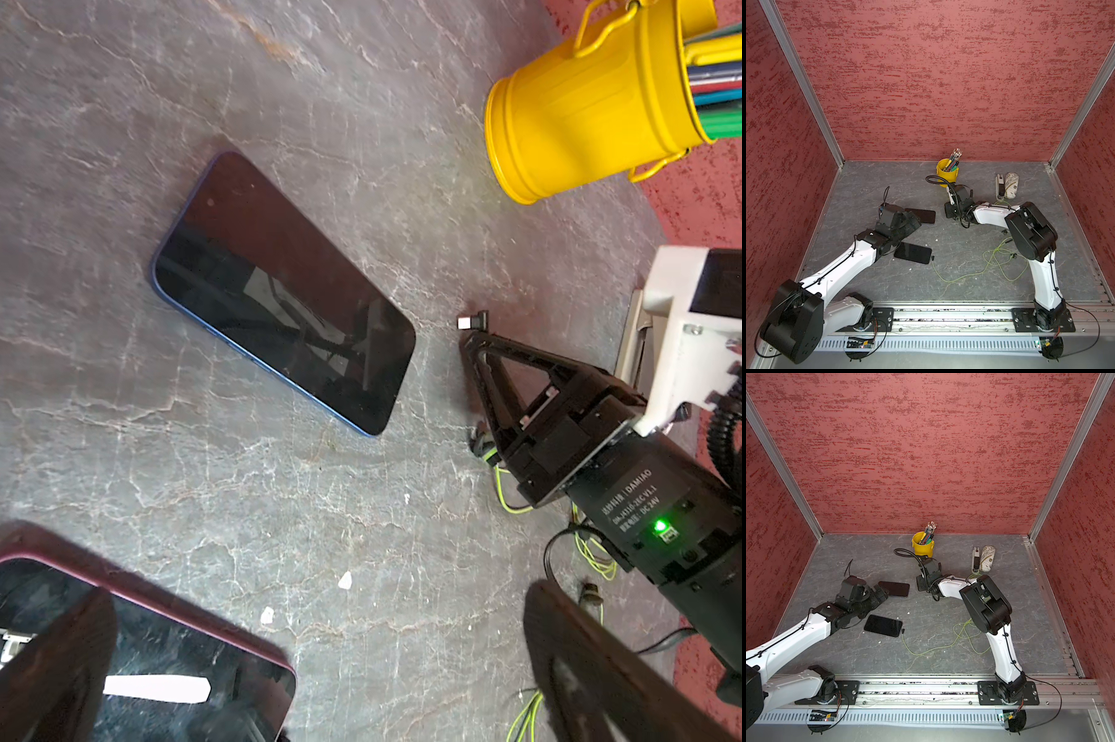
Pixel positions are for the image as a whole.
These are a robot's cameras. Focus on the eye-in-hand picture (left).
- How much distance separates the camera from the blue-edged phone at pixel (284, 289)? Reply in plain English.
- About 19.8 cm.
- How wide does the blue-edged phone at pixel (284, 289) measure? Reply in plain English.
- It measures about 7.1 cm.
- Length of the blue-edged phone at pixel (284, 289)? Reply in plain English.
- It's 14.5 cm long.
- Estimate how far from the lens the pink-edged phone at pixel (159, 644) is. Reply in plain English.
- Around 16.3 cm.
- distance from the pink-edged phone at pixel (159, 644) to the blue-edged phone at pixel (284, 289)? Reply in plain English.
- 14.8 cm
